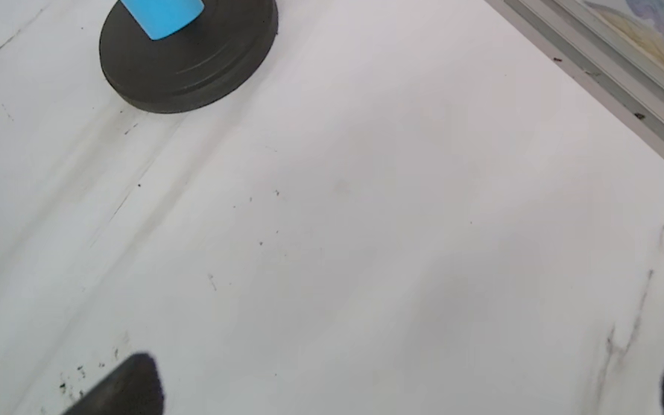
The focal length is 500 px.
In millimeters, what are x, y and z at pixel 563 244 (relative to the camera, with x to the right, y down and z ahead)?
(109, 16, 228)

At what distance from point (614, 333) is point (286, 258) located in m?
0.153

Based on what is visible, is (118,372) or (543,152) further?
(543,152)

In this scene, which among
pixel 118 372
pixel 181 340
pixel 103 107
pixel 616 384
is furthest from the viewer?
pixel 103 107

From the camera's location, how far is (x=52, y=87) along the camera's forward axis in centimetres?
34.0

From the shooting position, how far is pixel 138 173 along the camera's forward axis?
0.299 m

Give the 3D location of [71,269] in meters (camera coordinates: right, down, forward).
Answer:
(-0.129, 0.026, 0.287)

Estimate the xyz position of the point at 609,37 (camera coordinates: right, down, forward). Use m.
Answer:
(0.195, -0.110, 0.313)

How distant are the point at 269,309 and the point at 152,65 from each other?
0.153 metres

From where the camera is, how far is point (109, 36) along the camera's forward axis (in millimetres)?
325

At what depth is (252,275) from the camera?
26.2 centimetres

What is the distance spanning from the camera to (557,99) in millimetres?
254

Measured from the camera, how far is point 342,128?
0.915 feet

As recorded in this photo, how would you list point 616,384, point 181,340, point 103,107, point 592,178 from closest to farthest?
point 616,384
point 592,178
point 181,340
point 103,107

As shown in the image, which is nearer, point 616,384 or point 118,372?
point 118,372

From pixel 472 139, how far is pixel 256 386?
5.85 inches

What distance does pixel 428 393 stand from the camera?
0.223m

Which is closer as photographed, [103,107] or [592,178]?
[592,178]

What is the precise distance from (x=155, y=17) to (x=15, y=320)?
167 mm

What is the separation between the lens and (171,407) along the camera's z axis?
0.249m

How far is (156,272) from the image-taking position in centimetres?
27.5

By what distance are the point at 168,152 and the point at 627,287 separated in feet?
0.810
